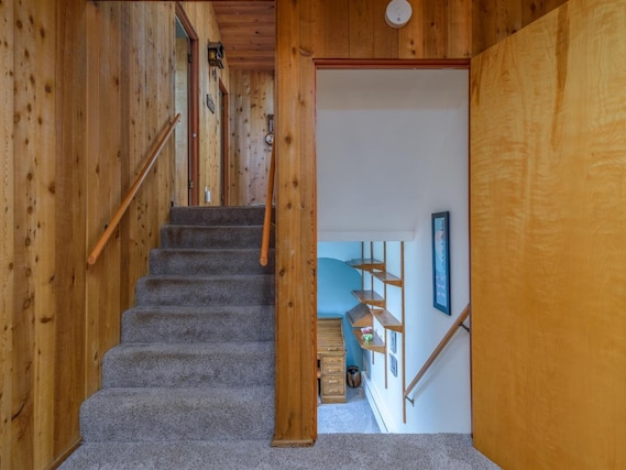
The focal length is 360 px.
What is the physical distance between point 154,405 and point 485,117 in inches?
84.6

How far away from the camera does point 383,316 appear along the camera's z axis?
4.28 meters

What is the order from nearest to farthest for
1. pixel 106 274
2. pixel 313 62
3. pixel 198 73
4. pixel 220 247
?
pixel 313 62 < pixel 106 274 < pixel 220 247 < pixel 198 73

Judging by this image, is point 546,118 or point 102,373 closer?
point 546,118

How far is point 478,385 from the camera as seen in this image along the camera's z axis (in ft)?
5.70

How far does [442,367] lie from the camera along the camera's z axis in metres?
2.68

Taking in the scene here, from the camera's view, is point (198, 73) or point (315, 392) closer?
point (315, 392)

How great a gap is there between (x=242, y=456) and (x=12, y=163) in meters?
1.60

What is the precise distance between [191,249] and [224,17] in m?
3.42

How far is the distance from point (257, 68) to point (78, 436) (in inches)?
209

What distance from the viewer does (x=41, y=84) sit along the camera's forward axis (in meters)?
1.57

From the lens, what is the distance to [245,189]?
573cm

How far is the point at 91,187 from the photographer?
193cm

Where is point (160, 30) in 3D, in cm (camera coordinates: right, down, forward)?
(-123, -165, 291)

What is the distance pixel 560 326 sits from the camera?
1347mm

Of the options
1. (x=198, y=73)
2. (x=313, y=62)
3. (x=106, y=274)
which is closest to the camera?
(x=313, y=62)

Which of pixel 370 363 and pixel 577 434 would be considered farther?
pixel 370 363

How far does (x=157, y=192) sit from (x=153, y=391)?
1.54 meters

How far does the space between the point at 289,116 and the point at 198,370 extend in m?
1.47

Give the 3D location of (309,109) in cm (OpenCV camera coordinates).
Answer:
(-2, -61, 174)

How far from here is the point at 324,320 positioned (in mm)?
5870

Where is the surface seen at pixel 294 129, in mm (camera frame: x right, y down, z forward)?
(-90, -511, 1738)

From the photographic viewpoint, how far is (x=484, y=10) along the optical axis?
5.62 feet
